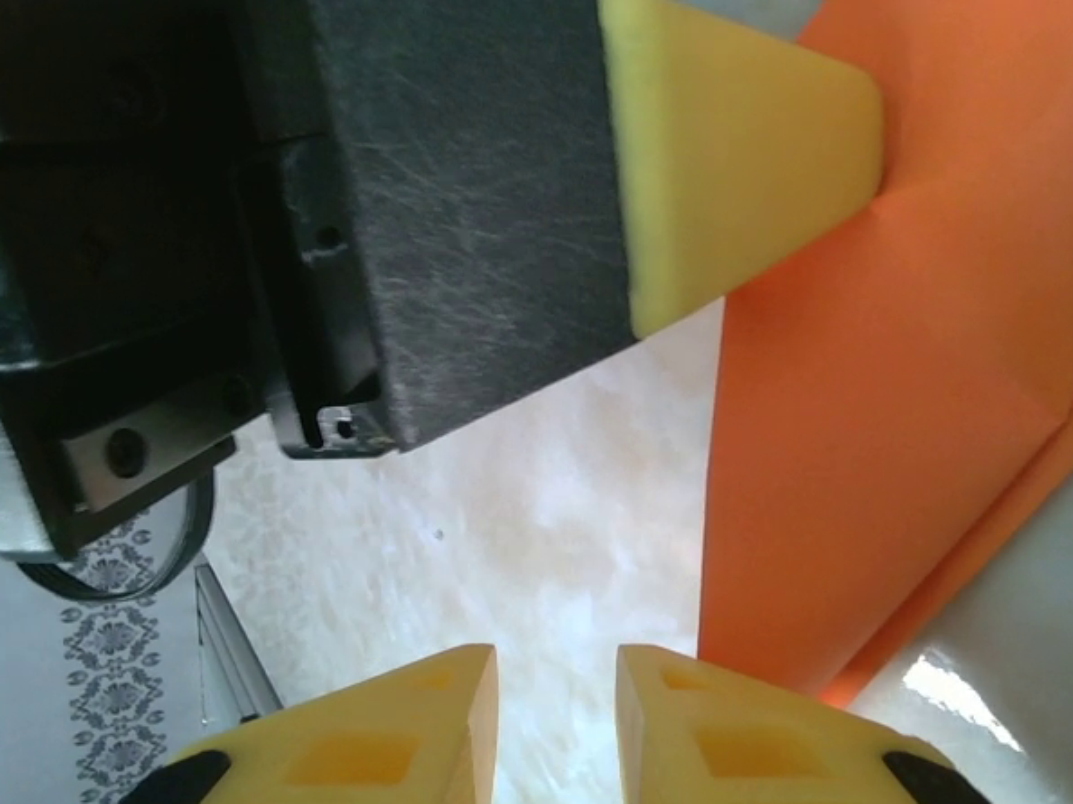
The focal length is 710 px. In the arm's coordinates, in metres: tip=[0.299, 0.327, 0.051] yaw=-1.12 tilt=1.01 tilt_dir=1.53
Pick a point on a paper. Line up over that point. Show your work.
Paper: pixel (916, 365)
Where the gripper would land: (765, 614)
Gap right in the picture ≈ 0.026 m
Gap up in the picture ≈ 0.041 m
Picture right, in the arm's axes = (cos(yaw), sin(yaw)) = (cos(-1.12), sin(-1.12)) = (0.436, -0.900)
Picture up, in the arm's axes = (-sin(yaw), cos(yaw)) = (0.900, 0.436)
Move = gap right · picture right + gap up · picture up = 0.026 · (0.436, -0.900) + 0.041 · (0.900, 0.436) = (0.048, -0.006) m
New position = tip + move = (0.299, 0.327) + (0.048, -0.006) = (0.347, 0.321) m
Distance to move = √(0.048² + (-0.006)²) = 0.048 m
Lined up to begin with (within 0.02 m)? 0.048 ≥ 0.02, so no
